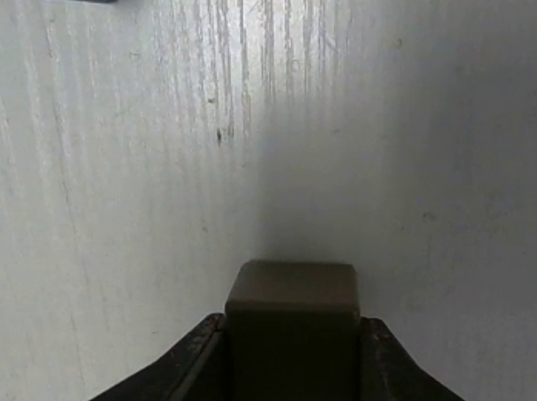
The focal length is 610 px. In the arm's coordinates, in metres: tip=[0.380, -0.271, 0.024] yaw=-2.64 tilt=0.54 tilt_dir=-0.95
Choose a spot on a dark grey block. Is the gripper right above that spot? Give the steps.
Dark grey block: pixel (293, 335)
Going straight down, the gripper lands at: (296, 331)
Error right in the image: about 0.002 m
Error up in the image: about 0.007 m
Image right, in the arm's axes = (cos(yaw), sin(yaw)) = (cos(-2.64), sin(-2.64)) = (-0.877, -0.481)
Image up, in the arm's axes = (-sin(yaw), cos(yaw)) = (0.481, -0.877)
Move = error right * image right + error up * image up = 0.002 * (-0.877, -0.481) + 0.007 * (0.481, -0.877) = (0.002, -0.007) m
New position = tip + move = (0.380, -0.271) + (0.002, -0.007) = (0.382, -0.278) m
Distance to move = sqrt(0.002^2 + (-0.007)^2) = 0.007 m
Lined up (within 0.02 m)? 0.007 < 0.02, so yes
